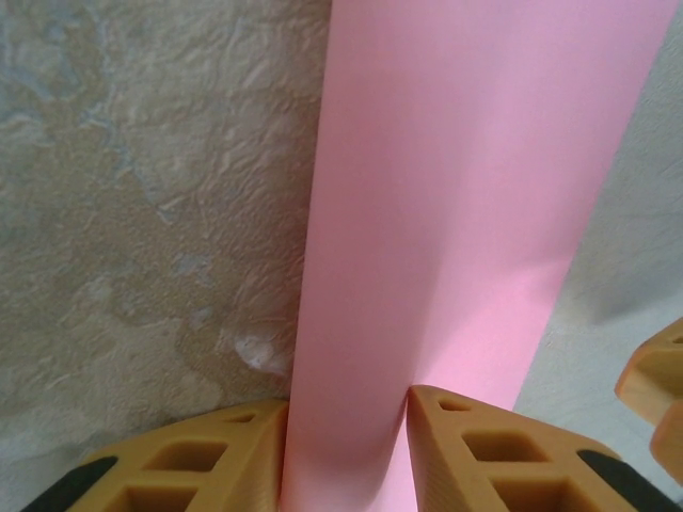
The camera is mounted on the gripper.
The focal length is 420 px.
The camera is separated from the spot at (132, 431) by 7.6 centimeters.
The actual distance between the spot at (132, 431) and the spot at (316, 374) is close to 3.5 centimeters.
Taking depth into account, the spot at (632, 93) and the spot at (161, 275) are 11.3 centimeters apart.
